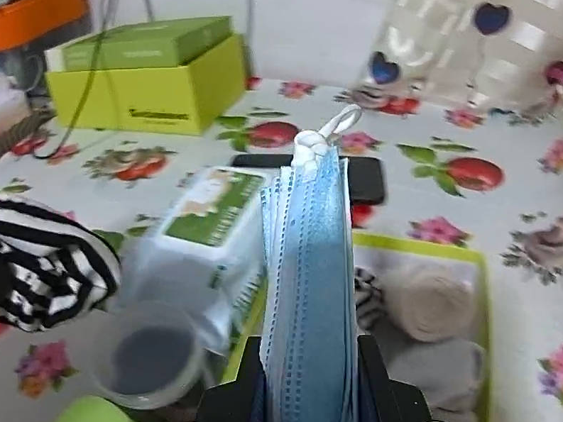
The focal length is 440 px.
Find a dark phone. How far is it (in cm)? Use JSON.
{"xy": [365, 172], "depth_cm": 44.8}
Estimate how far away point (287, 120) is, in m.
0.557
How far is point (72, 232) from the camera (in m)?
0.146
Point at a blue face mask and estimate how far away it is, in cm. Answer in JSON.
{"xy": [309, 306], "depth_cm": 10.7}
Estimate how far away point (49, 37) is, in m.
0.645
